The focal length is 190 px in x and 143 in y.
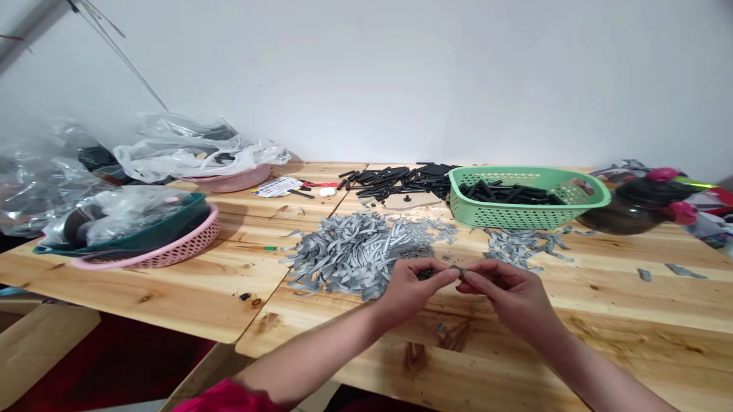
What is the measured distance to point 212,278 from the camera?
0.410 m

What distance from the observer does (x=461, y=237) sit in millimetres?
415

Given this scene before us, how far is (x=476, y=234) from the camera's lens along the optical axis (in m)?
0.419

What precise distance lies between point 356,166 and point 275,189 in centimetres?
32.8

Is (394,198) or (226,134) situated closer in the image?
(394,198)

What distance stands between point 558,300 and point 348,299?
34.2 centimetres

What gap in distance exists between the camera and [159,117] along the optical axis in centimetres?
71.8

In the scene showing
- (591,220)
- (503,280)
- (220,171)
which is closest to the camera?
(503,280)

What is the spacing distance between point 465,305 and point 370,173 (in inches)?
22.82

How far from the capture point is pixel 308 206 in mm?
586

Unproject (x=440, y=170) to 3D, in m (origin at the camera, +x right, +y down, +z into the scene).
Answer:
(0.271, -0.173, 0.679)

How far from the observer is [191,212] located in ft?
1.458

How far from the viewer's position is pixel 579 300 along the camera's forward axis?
285mm

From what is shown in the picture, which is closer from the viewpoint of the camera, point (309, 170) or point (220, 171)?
point (220, 171)

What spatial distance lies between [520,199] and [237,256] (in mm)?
669

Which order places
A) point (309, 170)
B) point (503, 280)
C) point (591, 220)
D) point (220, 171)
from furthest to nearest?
point (309, 170)
point (220, 171)
point (591, 220)
point (503, 280)

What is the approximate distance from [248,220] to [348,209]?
0.940 feet

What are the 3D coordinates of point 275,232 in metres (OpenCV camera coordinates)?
(-0.232, 0.088, 0.508)

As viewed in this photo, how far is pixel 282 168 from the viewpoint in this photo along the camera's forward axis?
86.8 cm

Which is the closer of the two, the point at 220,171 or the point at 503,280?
the point at 503,280

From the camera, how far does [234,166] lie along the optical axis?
0.592m

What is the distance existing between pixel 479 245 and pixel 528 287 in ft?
0.636

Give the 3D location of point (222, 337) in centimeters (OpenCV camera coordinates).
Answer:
(-22.1, 27.0, 31.4)
